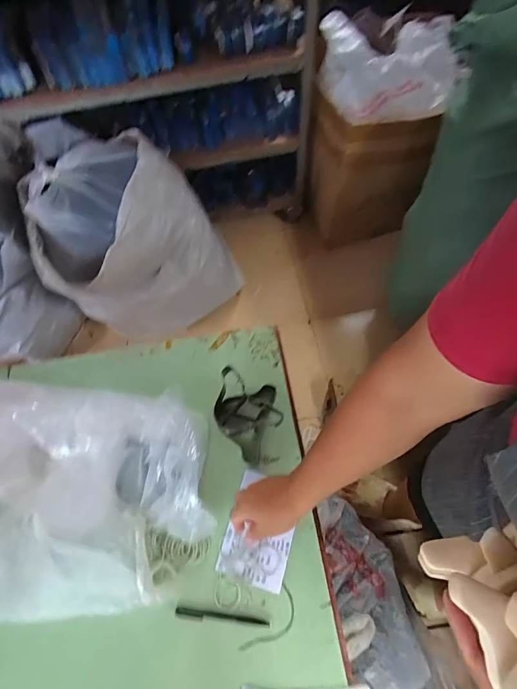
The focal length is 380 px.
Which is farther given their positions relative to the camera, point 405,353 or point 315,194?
point 315,194

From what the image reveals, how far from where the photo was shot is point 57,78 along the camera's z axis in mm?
1010

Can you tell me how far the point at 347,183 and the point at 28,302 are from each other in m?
1.24

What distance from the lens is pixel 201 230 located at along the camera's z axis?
4.672 feet

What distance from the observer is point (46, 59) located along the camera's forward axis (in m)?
0.96

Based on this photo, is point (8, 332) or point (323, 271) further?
point (323, 271)

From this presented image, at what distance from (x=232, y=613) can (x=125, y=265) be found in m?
0.98

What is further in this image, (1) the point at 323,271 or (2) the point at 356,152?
(1) the point at 323,271

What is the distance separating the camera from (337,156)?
124.8cm

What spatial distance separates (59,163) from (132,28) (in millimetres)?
425

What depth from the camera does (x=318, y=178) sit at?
4.677 feet

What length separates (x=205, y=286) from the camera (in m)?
1.49

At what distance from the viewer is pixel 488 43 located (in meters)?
0.71

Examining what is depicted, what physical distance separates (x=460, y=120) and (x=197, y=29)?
745 millimetres

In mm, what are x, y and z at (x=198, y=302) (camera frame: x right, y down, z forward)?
(-238, -166, 1515)

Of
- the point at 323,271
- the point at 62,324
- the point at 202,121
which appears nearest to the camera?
the point at 202,121

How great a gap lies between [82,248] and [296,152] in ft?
2.89

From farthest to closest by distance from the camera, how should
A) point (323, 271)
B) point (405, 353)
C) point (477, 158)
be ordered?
point (323, 271) > point (477, 158) > point (405, 353)

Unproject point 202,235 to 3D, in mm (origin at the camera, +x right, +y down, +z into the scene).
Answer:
(-210, -412, 1429)

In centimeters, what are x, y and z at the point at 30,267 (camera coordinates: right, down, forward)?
(-74.7, -25.2, 124.2)

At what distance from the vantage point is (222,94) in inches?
44.11

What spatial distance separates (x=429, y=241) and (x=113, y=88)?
978mm

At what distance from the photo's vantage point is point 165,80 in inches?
39.59
